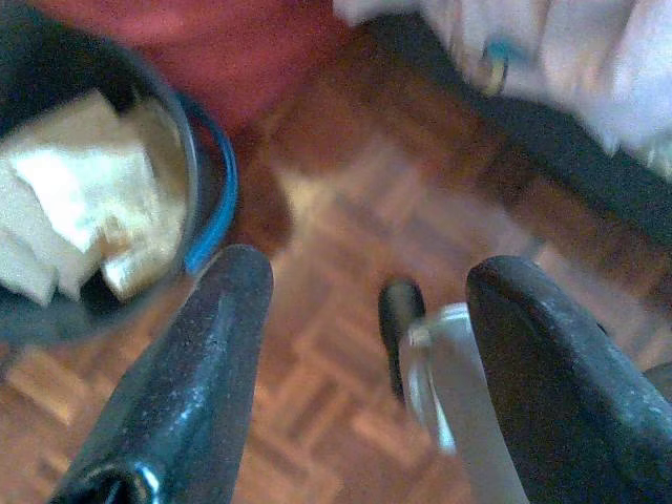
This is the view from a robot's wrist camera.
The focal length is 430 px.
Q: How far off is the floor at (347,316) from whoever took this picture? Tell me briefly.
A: About 25.5 in.
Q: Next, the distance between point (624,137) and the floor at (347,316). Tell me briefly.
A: Around 16.4 in, point to point.
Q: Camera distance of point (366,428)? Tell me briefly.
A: 25.4 in or so.
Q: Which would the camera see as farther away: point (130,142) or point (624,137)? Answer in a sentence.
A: The more distant is point (130,142).
